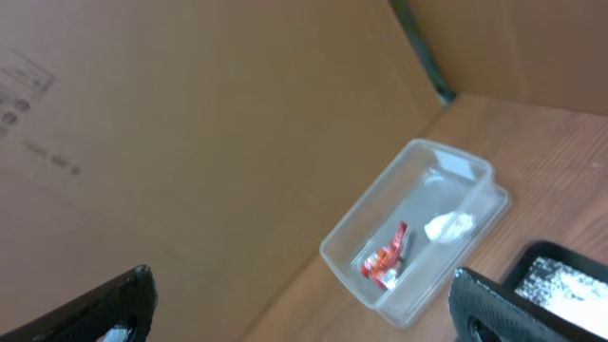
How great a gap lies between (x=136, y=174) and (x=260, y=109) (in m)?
0.245

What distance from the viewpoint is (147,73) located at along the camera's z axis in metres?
0.480

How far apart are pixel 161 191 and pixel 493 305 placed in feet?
1.844

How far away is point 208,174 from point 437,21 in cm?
56.1

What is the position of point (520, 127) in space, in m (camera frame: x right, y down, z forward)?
(0.444, -0.085, 0.618)

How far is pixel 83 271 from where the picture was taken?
1.759ft

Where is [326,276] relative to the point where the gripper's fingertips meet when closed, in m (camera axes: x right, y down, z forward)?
(0.058, 0.213, 0.616)

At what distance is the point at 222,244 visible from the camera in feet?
2.118

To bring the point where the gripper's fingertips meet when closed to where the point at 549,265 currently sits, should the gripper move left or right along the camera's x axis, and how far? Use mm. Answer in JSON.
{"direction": "right", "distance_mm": 371}

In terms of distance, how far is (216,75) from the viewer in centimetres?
52.7

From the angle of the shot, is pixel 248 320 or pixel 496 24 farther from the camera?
pixel 248 320

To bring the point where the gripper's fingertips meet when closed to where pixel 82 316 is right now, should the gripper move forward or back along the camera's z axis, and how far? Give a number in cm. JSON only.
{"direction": "back", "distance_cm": 3.0}

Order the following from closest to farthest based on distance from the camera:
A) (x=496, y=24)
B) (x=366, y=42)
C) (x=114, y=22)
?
1. (x=114, y=22)
2. (x=496, y=24)
3. (x=366, y=42)

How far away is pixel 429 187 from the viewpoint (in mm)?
666

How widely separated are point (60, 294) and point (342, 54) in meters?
0.680

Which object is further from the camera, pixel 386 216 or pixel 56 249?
pixel 386 216

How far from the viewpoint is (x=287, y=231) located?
711 mm

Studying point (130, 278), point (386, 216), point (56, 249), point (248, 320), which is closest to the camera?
point (130, 278)

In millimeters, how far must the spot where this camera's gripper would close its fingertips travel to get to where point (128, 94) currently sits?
492

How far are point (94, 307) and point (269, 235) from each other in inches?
25.02

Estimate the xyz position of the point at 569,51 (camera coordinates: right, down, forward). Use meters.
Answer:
(0.433, -0.190, 0.492)

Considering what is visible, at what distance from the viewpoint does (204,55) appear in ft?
1.672

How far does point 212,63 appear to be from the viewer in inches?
20.43

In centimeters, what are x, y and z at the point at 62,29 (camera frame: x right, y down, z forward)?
(-32.6, -19.1, 41.6)

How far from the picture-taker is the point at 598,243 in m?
0.437

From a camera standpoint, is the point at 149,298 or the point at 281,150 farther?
the point at 281,150

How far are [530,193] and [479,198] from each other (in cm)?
9.7
